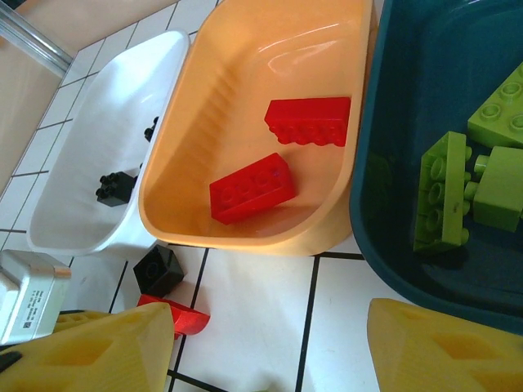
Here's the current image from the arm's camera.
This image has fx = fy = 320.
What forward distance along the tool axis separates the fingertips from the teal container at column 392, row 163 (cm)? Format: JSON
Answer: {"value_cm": 11.4}
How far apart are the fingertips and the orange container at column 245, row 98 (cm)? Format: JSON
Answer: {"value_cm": 26.7}
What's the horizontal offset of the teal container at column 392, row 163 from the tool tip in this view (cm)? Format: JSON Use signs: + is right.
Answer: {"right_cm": 7.6}
